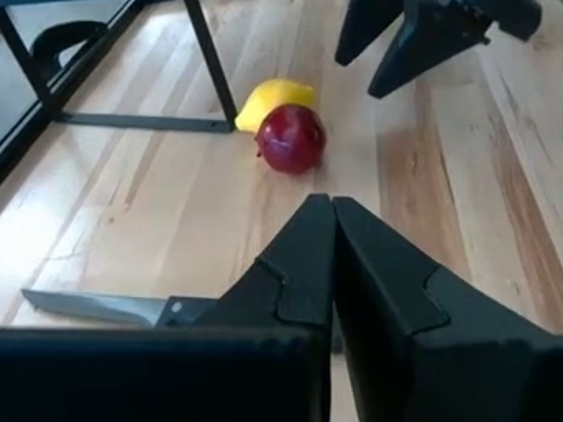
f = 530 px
The depth at the red fruit at x=289, y=138 is 35.7 cm.
The width of the red fruit at x=289, y=138 is 4.7 cm.
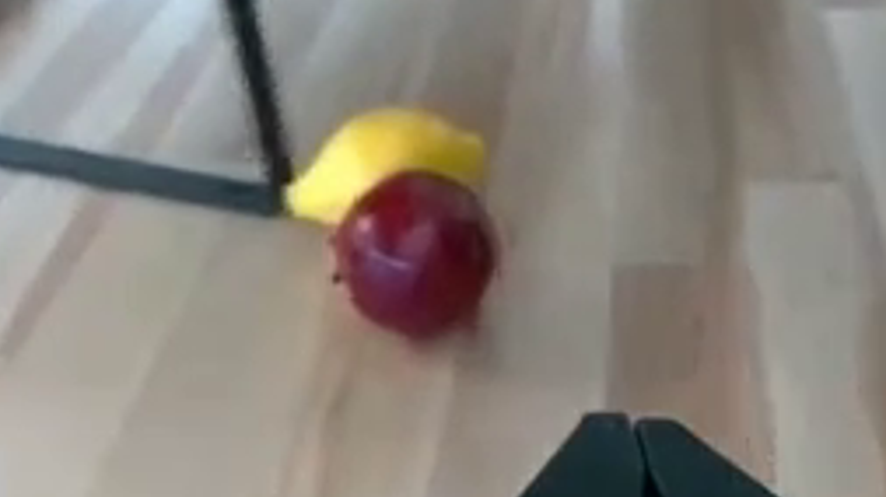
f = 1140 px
The depth at the red fruit at x=411, y=243 is 32.3 cm.
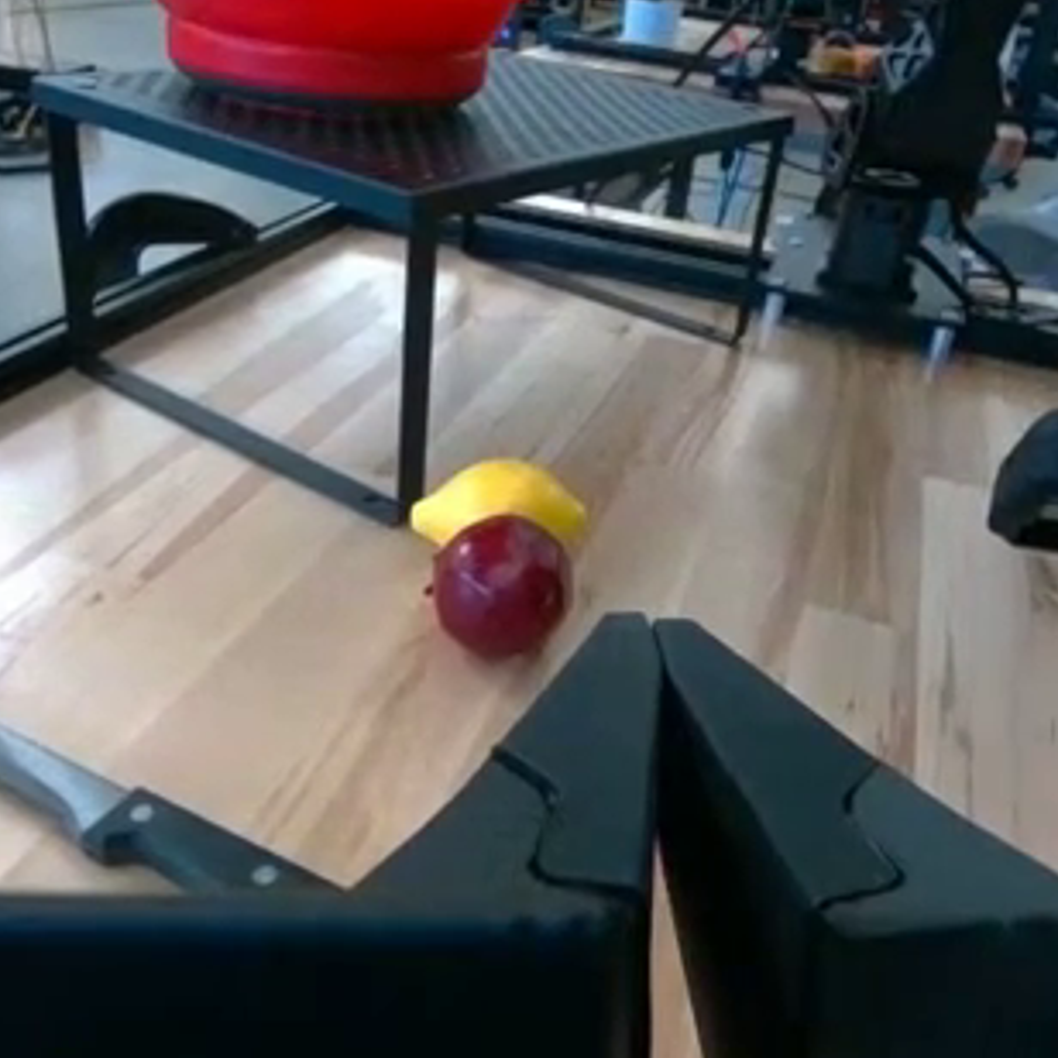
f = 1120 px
The depth at the red fruit at x=503, y=575 is 36.7 cm.
